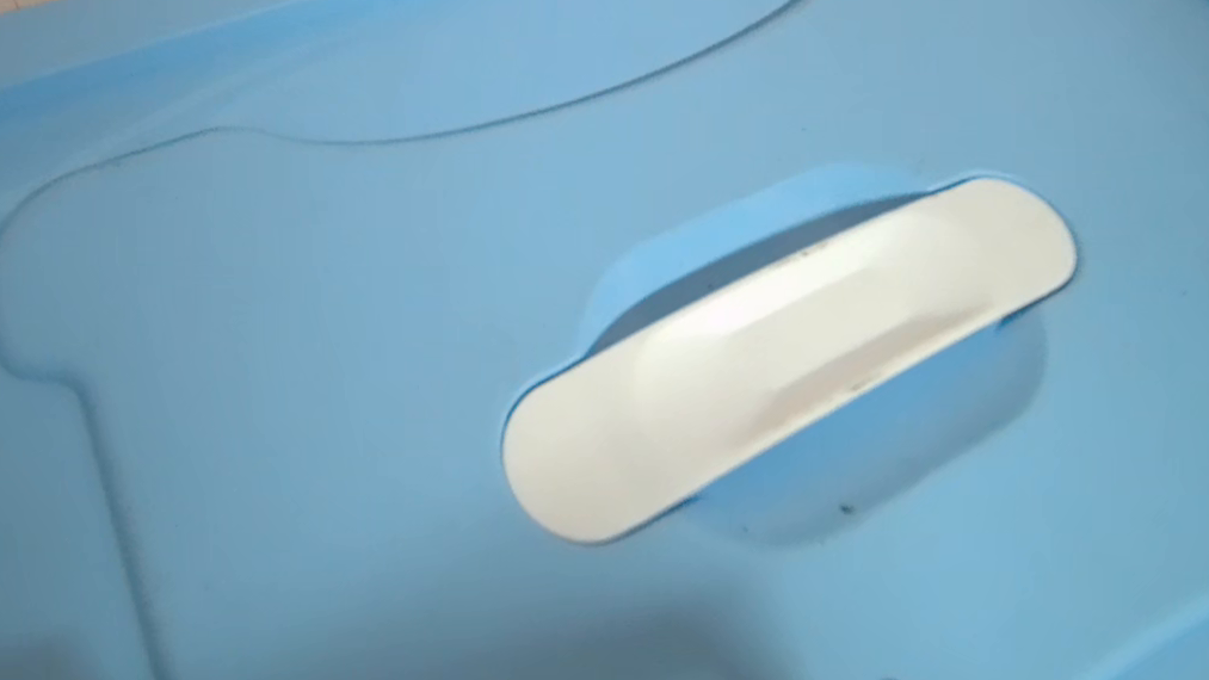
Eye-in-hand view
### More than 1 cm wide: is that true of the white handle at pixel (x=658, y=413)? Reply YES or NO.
YES.

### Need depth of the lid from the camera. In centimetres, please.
13.1 cm.

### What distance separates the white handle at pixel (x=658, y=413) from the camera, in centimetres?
12.5 cm.

